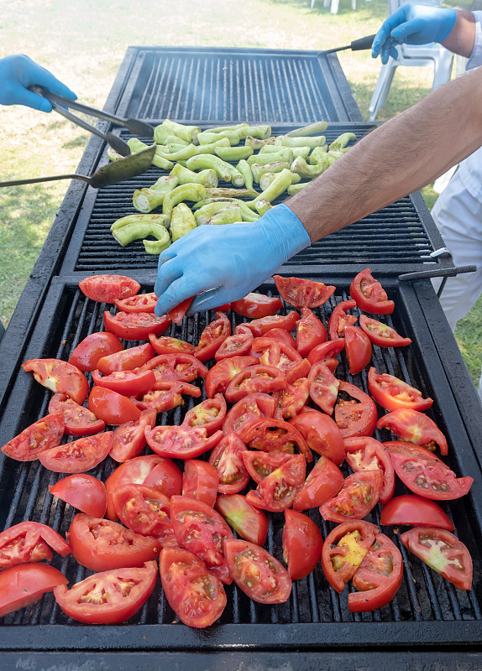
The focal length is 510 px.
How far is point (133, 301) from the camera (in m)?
0.75
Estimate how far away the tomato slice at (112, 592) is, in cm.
47.5
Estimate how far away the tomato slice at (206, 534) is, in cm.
50.7
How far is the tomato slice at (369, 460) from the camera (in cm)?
58.3
